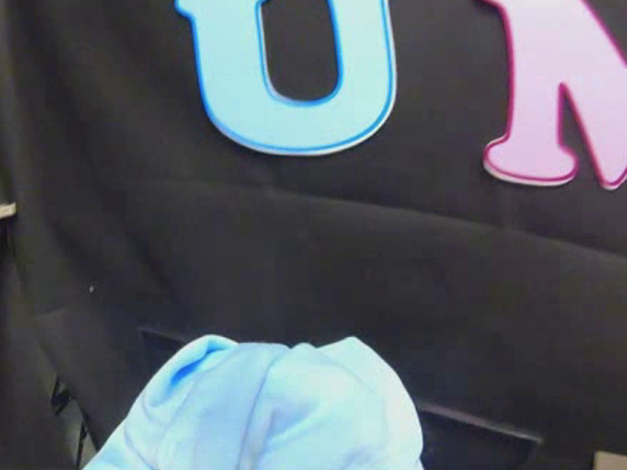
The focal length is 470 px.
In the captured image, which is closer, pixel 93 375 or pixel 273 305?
pixel 273 305

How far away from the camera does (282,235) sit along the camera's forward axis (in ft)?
2.235

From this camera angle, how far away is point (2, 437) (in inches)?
36.13

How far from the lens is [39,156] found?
0.818 meters

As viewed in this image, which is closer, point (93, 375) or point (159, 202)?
point (159, 202)

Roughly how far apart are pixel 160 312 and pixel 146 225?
0.193 metres

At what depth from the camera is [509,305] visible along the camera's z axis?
1.893ft

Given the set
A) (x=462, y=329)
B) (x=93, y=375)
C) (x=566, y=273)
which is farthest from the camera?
(x=93, y=375)

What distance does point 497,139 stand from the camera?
53.0cm

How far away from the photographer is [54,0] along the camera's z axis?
0.685m

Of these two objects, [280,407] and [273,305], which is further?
[273,305]

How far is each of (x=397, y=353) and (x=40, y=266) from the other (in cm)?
74.1

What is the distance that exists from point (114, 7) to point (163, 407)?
0.774 metres

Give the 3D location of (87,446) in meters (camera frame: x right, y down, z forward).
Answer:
(-0.592, 0.657, 1.037)

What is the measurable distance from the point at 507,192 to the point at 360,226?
20.5 cm

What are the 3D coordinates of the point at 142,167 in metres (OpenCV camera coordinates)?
(-0.280, -0.135, 0.739)

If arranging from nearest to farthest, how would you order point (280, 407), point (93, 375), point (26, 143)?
point (280, 407), point (26, 143), point (93, 375)

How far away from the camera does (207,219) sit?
28.45 inches

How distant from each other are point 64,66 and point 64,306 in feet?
1.889

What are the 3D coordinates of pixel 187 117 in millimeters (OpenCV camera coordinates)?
(-183, -210, 681)

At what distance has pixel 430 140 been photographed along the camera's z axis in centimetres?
56.3

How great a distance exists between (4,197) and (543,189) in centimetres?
97.5

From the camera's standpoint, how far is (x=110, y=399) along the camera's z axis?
944 mm
